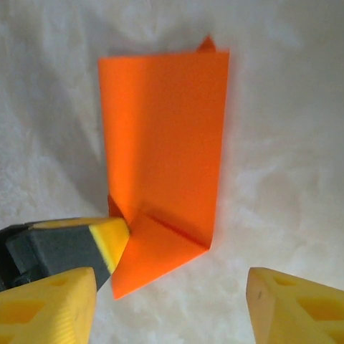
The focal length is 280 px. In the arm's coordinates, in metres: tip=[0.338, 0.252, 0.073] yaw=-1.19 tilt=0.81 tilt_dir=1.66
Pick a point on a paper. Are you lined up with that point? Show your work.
Paper: pixel (163, 143)
Where the gripper would land if lowered straight down: (261, 226)
Gap right in the image: about -0.063 m
Gap up in the image: about 0.035 m
Image right, in the arm's axes = (cos(yaw), sin(yaw)) = (cos(-1.19), sin(-1.19)) = (0.372, -0.928)
Image up, in the arm's axes = (-sin(yaw), cos(yaw)) = (0.928, 0.372)
Move = gap right * image right + gap up * image up = -0.063 * (0.372, -0.928) + 0.035 * (0.928, 0.372) = (0.009, 0.071) m
Goal = tip + move = (0.338, 0.252) + (0.009, 0.071) = (0.347, 0.323) m
Distance to move = sqrt(0.009^2 + 0.071^2) = 0.072 m
Lined up (within 0.02 m)? 0.072 >= 0.02, so no
